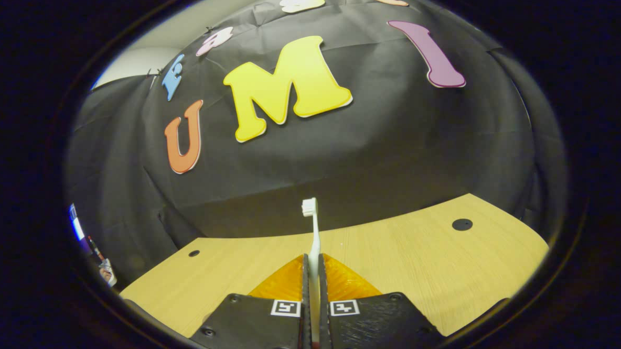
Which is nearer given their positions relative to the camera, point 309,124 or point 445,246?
point 445,246

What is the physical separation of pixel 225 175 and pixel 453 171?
2.287 ft

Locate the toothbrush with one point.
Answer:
(317, 240)

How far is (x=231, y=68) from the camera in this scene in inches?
17.54

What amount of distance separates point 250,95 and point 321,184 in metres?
0.376

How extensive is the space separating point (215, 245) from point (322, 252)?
1.489 feet

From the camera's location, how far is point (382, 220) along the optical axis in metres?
0.450

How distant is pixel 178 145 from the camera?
0.566 metres

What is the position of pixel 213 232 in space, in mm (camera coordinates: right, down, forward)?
(-427, 281, 602)

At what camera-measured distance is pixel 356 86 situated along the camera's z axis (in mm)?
346

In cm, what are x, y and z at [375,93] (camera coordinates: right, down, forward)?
(15.2, -22.0, 33.5)

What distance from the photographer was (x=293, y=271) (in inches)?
4.10

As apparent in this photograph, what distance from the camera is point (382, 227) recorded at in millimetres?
412

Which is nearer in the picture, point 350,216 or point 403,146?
point 403,146

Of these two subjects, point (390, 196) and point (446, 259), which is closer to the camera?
point (446, 259)

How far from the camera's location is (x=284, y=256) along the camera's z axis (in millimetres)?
400

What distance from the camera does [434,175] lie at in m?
0.365

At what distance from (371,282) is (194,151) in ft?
2.367
